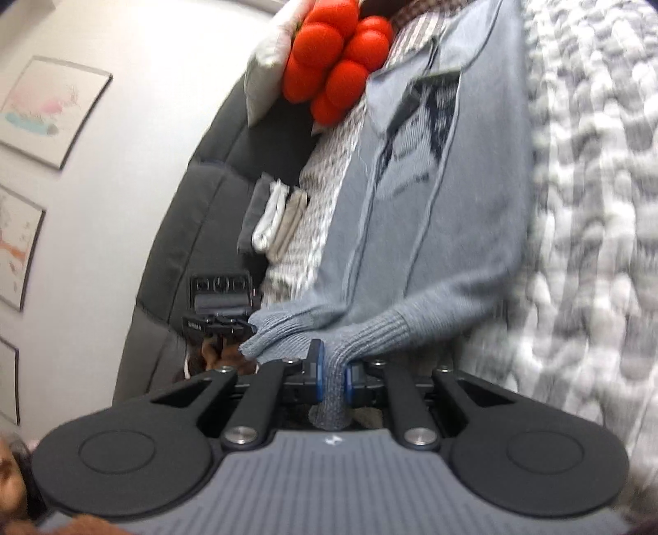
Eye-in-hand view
how far the point at [507, 312] from the red plush cushion located at [331, 58]
A. 94 mm
B. 367 mm
C. 185 mm
D. 726 mm
Answer:
D.
Which one's nearer, the dark padded headboard located at [198, 198] or the red plush cushion located at [331, 58]?
A. the dark padded headboard
B. the red plush cushion
Answer:
B.
Is the point at [428, 434] further back in the scene than the point at [404, 145]?
A. Yes
B. No
Answer:
B.
